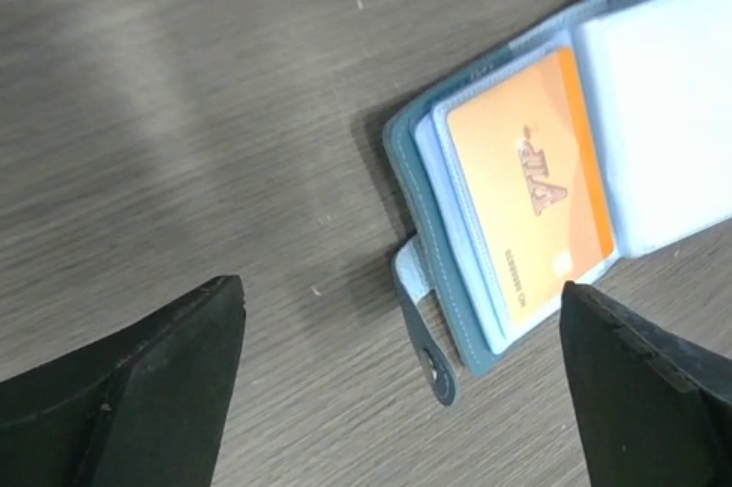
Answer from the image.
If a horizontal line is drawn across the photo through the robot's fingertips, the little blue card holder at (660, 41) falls above it.
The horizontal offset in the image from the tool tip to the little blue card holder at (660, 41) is 8.9 centimetres right.
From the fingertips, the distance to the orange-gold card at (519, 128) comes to 8.7 centimetres.
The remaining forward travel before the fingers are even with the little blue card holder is 10.4 centimetres.
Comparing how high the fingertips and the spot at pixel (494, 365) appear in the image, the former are higher.
